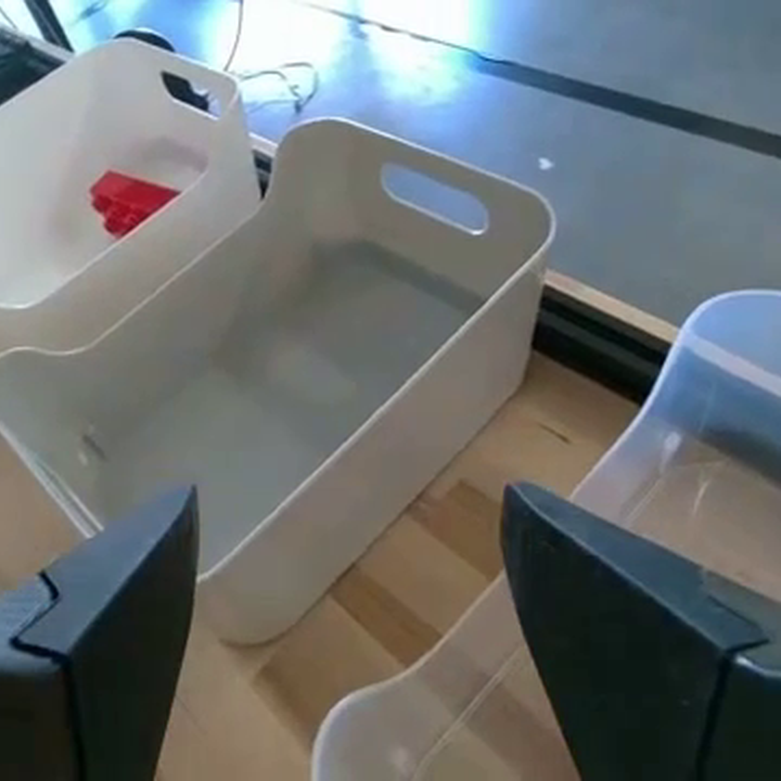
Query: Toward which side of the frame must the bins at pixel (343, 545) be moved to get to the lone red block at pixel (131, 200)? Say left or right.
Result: left
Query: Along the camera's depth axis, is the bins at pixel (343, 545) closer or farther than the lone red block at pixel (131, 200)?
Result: closer
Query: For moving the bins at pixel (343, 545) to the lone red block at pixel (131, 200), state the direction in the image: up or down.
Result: up
